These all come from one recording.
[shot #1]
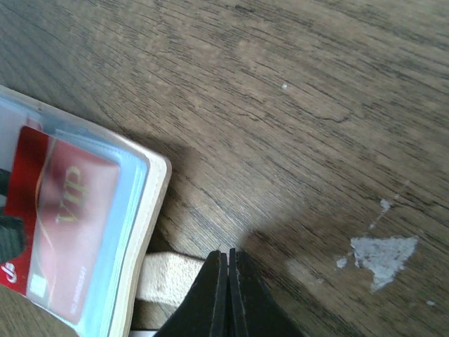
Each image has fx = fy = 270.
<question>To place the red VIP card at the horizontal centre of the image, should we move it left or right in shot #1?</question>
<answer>right</answer>
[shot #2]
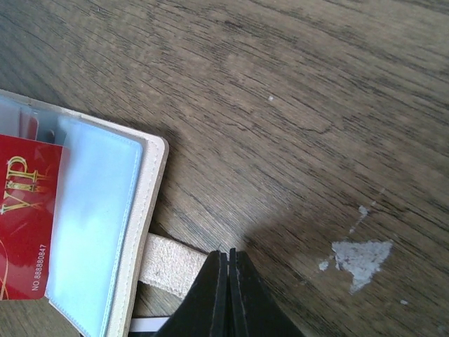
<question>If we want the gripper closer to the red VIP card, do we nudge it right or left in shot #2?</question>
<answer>left</answer>
